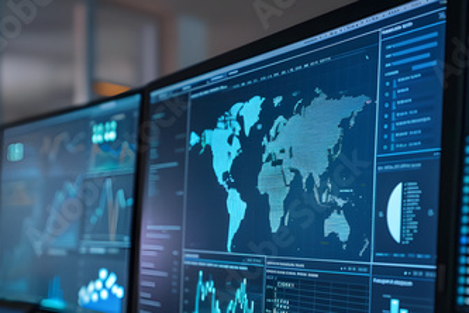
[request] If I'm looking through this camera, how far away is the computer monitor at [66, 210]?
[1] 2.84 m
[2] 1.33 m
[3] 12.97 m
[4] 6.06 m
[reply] 2
